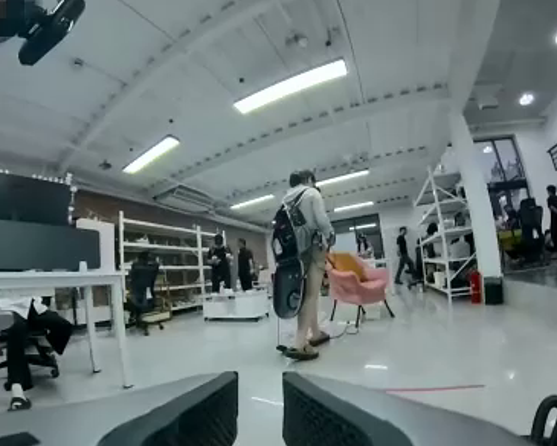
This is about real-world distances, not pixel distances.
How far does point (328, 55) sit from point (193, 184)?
12.388 ft

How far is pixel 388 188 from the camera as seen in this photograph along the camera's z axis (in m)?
5.639

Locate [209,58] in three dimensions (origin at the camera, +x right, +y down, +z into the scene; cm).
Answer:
(-66.4, -172.1, 212.5)

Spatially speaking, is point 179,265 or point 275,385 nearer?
point 275,385

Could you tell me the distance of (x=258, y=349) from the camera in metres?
1.864

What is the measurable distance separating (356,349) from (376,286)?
949 mm

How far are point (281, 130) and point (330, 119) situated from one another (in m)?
0.760

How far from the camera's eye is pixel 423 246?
460.2 cm

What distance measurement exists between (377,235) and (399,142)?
2.319 m

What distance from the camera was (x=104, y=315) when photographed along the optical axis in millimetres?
3204

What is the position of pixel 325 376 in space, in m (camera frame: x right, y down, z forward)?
(0.307, 0.919, 1.201)

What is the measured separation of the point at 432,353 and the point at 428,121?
12.232 ft

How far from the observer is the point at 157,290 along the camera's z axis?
3859 mm

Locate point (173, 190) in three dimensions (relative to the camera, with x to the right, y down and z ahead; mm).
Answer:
(-2240, -755, 4679)

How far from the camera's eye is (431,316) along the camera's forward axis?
2256mm

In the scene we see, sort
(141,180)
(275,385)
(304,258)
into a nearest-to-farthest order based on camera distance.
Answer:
1. (275,385)
2. (304,258)
3. (141,180)

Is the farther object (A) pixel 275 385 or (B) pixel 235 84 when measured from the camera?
(B) pixel 235 84

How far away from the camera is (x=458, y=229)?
111.10 inches

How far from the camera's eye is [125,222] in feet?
11.737

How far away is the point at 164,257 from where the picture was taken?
453.4cm

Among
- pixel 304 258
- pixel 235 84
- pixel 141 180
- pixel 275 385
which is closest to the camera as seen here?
pixel 275 385

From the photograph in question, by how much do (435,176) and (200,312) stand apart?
16.036 ft

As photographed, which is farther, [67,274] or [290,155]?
[290,155]
